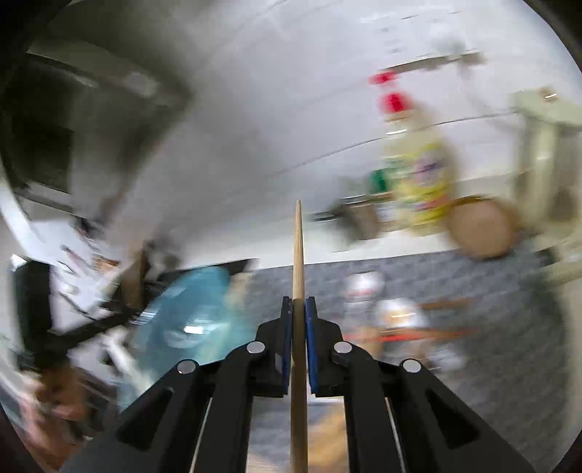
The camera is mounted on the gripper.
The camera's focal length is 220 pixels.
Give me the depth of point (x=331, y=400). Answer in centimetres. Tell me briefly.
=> Around 24.1 cm.
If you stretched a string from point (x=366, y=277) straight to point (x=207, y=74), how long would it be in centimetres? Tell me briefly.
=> It comes to 47.6 cm.
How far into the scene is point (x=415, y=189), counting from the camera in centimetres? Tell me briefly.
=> That's 28.3 cm.
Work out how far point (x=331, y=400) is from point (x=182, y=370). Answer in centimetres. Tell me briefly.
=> Around 25.5 cm, point to point.
